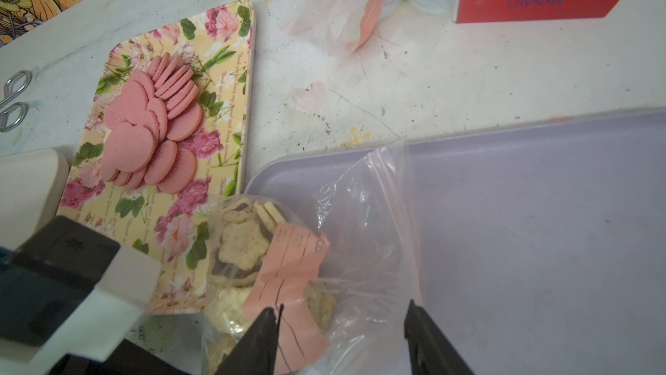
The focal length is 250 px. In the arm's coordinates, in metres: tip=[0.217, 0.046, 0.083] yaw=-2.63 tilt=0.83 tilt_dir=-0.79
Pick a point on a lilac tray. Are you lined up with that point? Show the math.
Lilac tray: at (565, 212)
Where the gripper would land if it went straight down: (375, 296)
Offset right in the image ≈ 0.116 m
Offset up in the image ≈ 0.048 m
Image right, in the arm's axes = (cos(yaw), sin(yaw)) = (cos(-2.63), sin(-2.63)) = (-0.872, -0.490)
Image up, in the arm's axes = (-sin(yaw), cos(yaw)) = (0.490, -0.872)
Move = offset right × image right + offset up × image up = 0.116 × (-0.872, -0.490) + 0.048 × (0.490, -0.872) = (-0.078, -0.099) m
Target = tip + move = (0.217, 0.046) + (-0.078, -0.099) = (0.139, -0.053) m
Distance to move = √((-0.078)² + (-0.099)²) = 0.126 m
Lined up (within 0.02 m)? 0.126 ≥ 0.02, so no
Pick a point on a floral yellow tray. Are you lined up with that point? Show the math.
Floral yellow tray: at (158, 222)
Where the gripper would land if it went straight down: (375, 296)
Offset right in the image ≈ -0.199 m
Offset up in the image ≈ 0.051 m
Image right, in the arm's axes = (cos(yaw), sin(yaw)) = (cos(-2.63), sin(-2.63)) = (-0.872, -0.490)
Image up, in the arm's axes = (-sin(yaw), cos(yaw)) = (0.490, -0.872)
Move = offset right × image right + offset up × image up = -0.199 × (-0.872, -0.490) + 0.051 × (0.490, -0.872) = (0.199, 0.053) m
Target = tip + move = (0.217, 0.046) + (0.199, 0.053) = (0.416, 0.099) m
Distance to move = √(0.199² + 0.053²) = 0.206 m
Lined up (within 0.02 m)? 0.206 ≥ 0.02, so no
